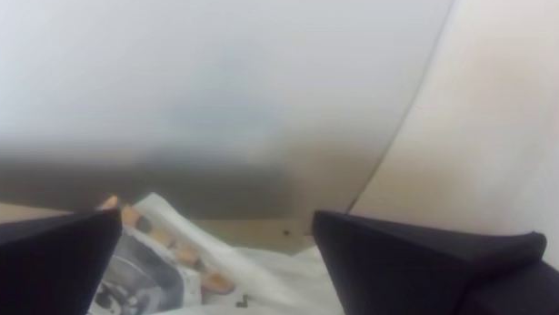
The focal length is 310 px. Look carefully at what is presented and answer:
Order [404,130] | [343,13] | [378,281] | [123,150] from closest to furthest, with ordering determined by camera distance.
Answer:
[378,281], [343,13], [123,150], [404,130]

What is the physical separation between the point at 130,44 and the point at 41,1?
14.6 cm

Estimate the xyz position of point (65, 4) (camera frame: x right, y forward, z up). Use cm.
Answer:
(-27.0, 29.9, 20.1)

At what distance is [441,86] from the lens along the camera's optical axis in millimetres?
526

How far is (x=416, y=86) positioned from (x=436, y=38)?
0.103 meters

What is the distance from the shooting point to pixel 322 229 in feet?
0.339

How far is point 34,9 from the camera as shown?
0.286 m

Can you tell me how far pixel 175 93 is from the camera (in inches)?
17.27

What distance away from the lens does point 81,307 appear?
0.068m

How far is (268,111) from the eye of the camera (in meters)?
0.506

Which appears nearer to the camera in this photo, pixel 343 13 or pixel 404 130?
pixel 343 13

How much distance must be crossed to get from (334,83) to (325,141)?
0.428 feet

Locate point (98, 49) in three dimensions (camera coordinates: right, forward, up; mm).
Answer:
(-244, 358, 148)

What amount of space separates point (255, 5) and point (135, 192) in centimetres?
42.0

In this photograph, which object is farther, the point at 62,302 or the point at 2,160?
the point at 2,160

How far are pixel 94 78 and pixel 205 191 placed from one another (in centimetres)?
31.7

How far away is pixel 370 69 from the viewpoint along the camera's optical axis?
0.497 m

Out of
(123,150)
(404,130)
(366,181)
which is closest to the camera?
(123,150)

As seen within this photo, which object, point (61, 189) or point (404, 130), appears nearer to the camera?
point (61, 189)

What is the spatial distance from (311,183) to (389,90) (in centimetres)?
25.8

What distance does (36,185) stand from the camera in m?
0.492

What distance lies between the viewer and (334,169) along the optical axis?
66.4 centimetres

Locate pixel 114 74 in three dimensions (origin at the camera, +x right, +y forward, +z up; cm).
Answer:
(-23.2, 39.0, 11.9)
